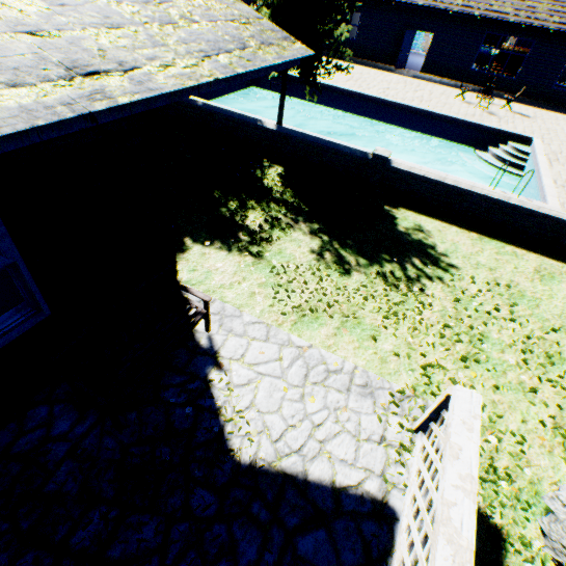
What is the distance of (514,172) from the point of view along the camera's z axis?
14354 millimetres

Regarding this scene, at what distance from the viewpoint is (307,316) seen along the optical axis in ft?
18.1

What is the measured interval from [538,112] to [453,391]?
23.0 m

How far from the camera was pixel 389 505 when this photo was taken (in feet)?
11.8

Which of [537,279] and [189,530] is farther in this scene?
[537,279]

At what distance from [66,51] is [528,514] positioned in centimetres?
585

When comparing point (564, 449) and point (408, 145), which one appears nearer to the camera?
point (564, 449)

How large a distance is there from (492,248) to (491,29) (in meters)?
21.3

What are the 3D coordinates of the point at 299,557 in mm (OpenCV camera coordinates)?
(164, 2693, 3175)

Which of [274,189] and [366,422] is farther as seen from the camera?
[274,189]

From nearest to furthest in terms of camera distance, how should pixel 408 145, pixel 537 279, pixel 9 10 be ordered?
pixel 9 10, pixel 537 279, pixel 408 145

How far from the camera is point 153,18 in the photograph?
8.09 feet

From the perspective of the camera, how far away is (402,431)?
426cm

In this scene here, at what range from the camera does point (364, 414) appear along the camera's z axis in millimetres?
4362

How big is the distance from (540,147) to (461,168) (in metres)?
2.93

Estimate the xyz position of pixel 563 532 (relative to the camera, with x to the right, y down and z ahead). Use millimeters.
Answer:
(2966, 2641, 3445)

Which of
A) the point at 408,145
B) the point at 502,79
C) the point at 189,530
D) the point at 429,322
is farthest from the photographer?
the point at 502,79

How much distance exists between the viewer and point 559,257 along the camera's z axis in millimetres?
7970

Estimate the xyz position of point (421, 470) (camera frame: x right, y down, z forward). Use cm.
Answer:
(166, 226, 392)

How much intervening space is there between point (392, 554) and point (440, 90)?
2375cm

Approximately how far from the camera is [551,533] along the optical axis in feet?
11.5

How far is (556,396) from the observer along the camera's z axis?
196 inches

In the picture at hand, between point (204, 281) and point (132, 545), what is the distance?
3722mm
